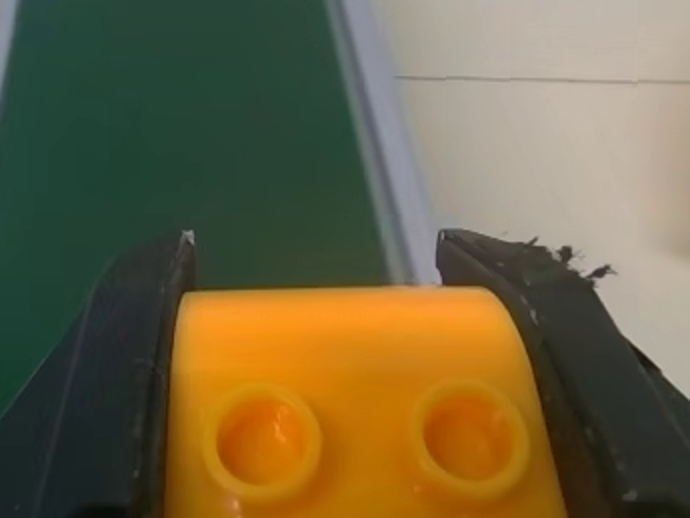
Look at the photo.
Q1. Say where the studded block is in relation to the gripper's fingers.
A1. The studded block is between the two gripper fingers.

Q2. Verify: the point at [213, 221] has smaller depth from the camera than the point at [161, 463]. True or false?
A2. False

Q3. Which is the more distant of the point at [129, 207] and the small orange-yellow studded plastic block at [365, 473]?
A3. The point at [129, 207]

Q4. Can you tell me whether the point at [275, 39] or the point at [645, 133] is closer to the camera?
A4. The point at [275, 39]

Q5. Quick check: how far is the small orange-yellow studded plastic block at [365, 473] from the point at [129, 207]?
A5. 10.7 cm

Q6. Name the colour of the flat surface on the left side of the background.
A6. Dark green

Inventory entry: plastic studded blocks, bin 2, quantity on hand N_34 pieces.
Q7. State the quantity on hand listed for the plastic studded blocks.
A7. The quantity on hand is N_34 pieces.

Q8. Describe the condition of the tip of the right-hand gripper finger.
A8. Frayed, with ragged bits sticking out

